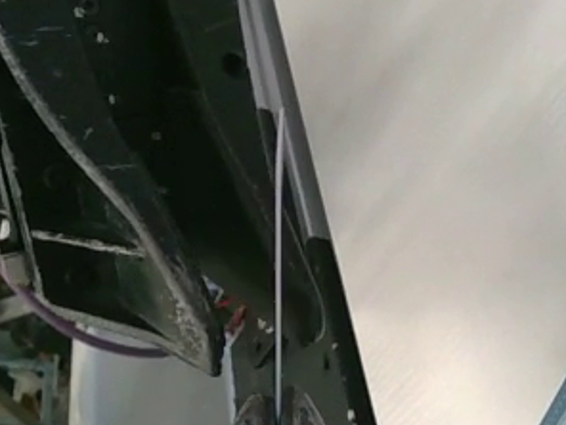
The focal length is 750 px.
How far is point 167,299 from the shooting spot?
17.5cm

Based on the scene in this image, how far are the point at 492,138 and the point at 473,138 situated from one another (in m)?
0.014

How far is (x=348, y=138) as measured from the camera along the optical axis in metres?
0.447

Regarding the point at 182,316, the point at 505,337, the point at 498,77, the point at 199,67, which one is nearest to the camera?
the point at 182,316

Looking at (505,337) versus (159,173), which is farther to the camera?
(505,337)

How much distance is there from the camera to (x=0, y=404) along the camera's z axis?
10.494ft

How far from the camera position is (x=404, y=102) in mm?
400

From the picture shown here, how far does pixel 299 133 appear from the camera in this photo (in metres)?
0.514

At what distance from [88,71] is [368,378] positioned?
22.8cm

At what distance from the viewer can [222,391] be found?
517 millimetres

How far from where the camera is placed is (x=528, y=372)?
10.52 inches

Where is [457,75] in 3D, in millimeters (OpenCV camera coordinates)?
(83, -63, 361)

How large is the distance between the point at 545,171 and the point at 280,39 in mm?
345

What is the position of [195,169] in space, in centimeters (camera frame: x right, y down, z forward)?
(-2.3, -1.1, 20.7)

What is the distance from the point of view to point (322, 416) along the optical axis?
39.1 centimetres

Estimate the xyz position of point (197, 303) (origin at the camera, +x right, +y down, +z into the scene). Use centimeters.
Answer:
(-1.9, 2.1, 16.8)

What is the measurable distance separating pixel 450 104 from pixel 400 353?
4.70 inches

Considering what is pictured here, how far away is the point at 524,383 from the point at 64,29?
0.194 metres

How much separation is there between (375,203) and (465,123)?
0.074m

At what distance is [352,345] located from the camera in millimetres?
388

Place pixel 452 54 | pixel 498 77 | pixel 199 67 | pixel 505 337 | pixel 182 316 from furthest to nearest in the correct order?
pixel 452 54 > pixel 498 77 > pixel 505 337 > pixel 199 67 > pixel 182 316

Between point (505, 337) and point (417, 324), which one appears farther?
point (417, 324)
